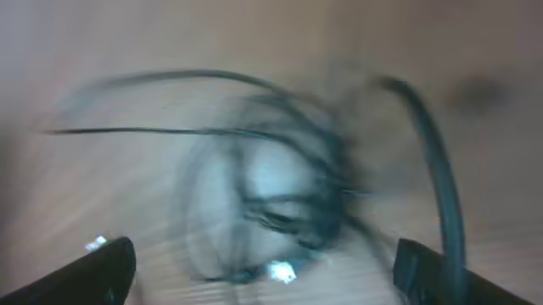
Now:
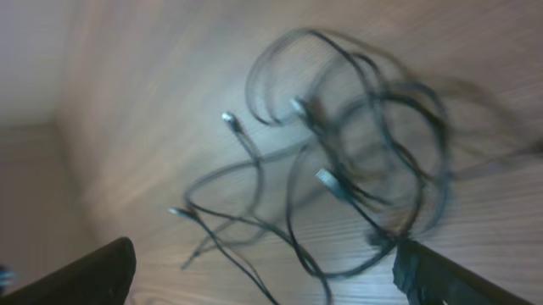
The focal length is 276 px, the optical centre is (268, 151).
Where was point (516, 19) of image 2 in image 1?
[488, 36]
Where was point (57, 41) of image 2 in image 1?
[27, 49]
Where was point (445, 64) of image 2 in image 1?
[413, 82]
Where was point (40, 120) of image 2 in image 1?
out of view
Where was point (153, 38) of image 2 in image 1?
[122, 51]
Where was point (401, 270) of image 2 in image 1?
on the gripper
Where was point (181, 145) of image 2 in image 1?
[124, 166]
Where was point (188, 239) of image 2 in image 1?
hidden
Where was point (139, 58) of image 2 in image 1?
[104, 71]
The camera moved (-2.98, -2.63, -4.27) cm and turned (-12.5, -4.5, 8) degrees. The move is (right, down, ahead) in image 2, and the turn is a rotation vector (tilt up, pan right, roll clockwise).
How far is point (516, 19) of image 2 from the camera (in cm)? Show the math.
Match in image 1: (488, 36)
Lens distortion: small
Corrected for the turn = (488, 36) rotated by (12.5, 4.5, -8) degrees = (536, -96)
Disparity in y = -96 - 19 = -115 px
Pixels from centre = -96 - 151 = -247 px
Depth = (focal length * move down - pixels from centre * move ahead) / disparity = (276 * (-2.63) - (-247) * (-4.27)) / (-115) = (-725.88 - 1054.69) / (-115) = -1780.57 / (-115) = 15.5 cm
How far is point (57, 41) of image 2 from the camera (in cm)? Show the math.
Match in image 1: (27, 49)
Lens distortion: small
Corrected for the turn = (27, 49) rotated by (12.5, 4.5, -8) degrees = (27, 20)
Disparity in x = 27 - 57 = -30 px
Pixels from centre = 27 - 268 = -241 px
Depth = (focal length * move right - pixels from centre * move ahead) / disparity = (276 * (-2.98) - (-241) * (-4.27)) / (-30) = (-822.48 - 1029.07) / (-30) = -1851.55 / (-30) = 61.7 cm
